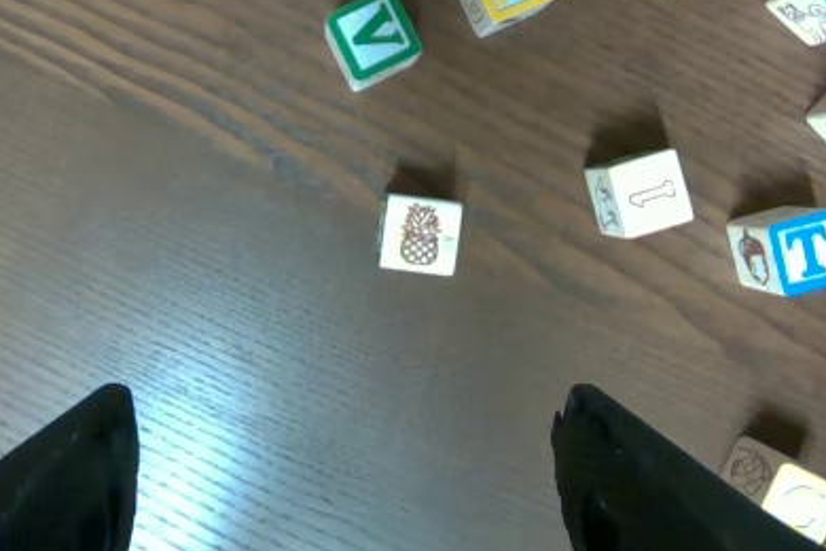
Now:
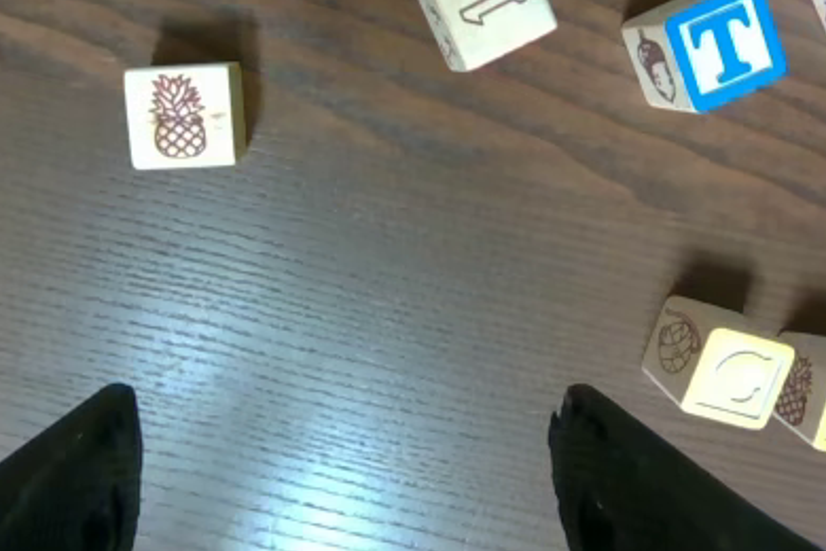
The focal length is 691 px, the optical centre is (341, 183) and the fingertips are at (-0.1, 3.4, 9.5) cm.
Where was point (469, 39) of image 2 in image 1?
[631, 216]
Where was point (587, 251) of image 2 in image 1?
[682, 388]
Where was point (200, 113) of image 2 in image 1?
[437, 234]
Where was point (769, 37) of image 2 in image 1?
out of view
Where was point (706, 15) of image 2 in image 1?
[797, 228]
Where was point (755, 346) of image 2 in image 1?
[813, 483]
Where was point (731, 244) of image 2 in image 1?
[793, 402]
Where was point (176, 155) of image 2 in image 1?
[413, 262]
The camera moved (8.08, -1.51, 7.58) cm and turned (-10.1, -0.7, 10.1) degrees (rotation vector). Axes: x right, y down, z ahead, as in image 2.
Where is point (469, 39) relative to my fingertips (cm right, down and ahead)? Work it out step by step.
Match in image 1: (631, 216)
Lens distortion: small
Without the rotation = (631, 216) rotated by (10.1, 0.7, -10.1) degrees = (636, 41)
Parallax in x = 636 − 469 = 167 px
Pixels from centre = 636 − 341 = 295 px
Depth = (focal length × move right − pixels from centre × move ahead) ÷ parallax = (691 × 8.08 − 295 × 7.58) ÷ 167 = (5583.28 − 2236.1) ÷ 167 = 3347.18 ÷ 167 = 20.0 cm
Right of the camera = (x − centre x) × depth ÷ focal length = (469 − 341) × 20.0 ÷ 691 = 3.7 cm
Down from the camera = (y − centre y) × depth ÷ focal length = (39 − 183) × 20.0 ÷ 691 = -4.2 cm
From the fingertips = (right, down, depth) − fingertips = (3.7, -4.2, 20.0) − (-0.1, 3.4, 9.5) = (3.8, -7.6, 10.5) cm
Would closing now pinch that exact spot? no
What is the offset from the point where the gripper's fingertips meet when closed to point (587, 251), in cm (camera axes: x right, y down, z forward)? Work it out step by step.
Match in image 1: (682, 388)
Lens distortion: small
Without the rotation = (682, 388) rotated by (10.1, 0.7, -10.1) degrees = (702, 201)
Parallax in x = 702 − 587 = 115 px
Pixels from centre = 702 − 341 = 361 px
Depth = (focal length × move right − pixels from centre × move ahead) ÷ parallax = (691 × 8.08 − 361 × 7.58) ÷ 115 = (5583.28 − 2736.38) ÷ 115 = 2846.9 ÷ 115 = 24.8 cm
Right of the camera = (x − centre x) × depth ÷ focal length = (587 − 341) × 24.8 ÷ 691 = 8.8 cm
Down from the camera = (y − centre y) × depth ÷ focal length = (251 − 183) × 24.8 ÷ 691 = 2.4 cm
From the fingertips = (right, down, depth) − fingertips = (8.8, 2.4, 24.8) − (-0.1, 3.4, 9.5) = (8.9, -1.0, 15.3) cm
Would closing now pinch that exact spot? no
